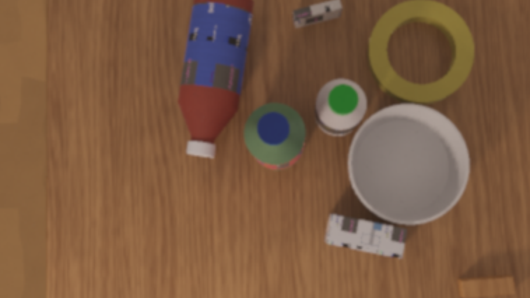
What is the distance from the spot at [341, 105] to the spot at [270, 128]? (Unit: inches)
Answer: 3.5
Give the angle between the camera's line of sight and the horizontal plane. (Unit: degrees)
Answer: 85
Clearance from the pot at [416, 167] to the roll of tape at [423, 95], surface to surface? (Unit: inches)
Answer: 0.5
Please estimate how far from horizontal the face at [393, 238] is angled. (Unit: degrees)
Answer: 0
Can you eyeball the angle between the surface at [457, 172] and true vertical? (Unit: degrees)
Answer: 9
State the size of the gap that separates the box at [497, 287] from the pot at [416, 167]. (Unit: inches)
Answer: 3.0
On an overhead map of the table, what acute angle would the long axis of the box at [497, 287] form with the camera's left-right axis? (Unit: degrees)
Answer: 5
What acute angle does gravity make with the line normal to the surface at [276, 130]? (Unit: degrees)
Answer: 0
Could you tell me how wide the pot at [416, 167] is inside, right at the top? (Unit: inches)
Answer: 4.7
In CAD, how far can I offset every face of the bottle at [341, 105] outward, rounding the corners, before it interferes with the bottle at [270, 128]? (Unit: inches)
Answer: 0.8
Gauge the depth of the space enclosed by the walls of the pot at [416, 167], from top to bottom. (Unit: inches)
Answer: 2.0
